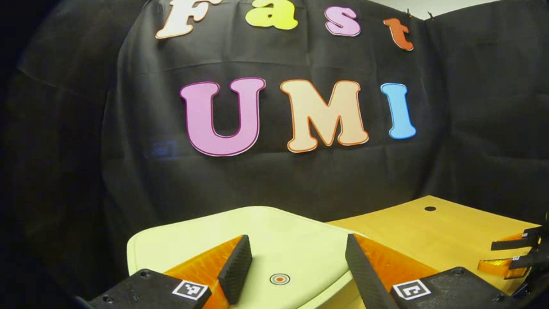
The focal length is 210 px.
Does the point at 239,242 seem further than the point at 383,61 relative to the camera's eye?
No

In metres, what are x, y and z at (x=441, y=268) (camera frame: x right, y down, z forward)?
(0.374, 0.314, 0.283)

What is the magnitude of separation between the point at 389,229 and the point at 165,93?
936 mm

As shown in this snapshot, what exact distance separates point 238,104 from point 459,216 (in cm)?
92.0

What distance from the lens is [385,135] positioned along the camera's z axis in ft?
2.430

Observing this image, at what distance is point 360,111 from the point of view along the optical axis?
2.385 ft

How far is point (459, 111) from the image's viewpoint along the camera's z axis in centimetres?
68.0

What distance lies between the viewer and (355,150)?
725 mm

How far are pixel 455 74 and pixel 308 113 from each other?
845 mm

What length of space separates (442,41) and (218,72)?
117.5 cm

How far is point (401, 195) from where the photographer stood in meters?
0.763

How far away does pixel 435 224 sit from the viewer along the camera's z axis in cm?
49.7

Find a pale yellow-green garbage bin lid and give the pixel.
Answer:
[283, 247]

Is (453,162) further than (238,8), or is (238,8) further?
(453,162)

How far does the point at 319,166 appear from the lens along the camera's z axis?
0.709 meters

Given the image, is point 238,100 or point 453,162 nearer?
point 238,100

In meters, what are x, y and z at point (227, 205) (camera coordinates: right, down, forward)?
(-0.165, 0.199, 0.678)

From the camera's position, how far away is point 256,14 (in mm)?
668
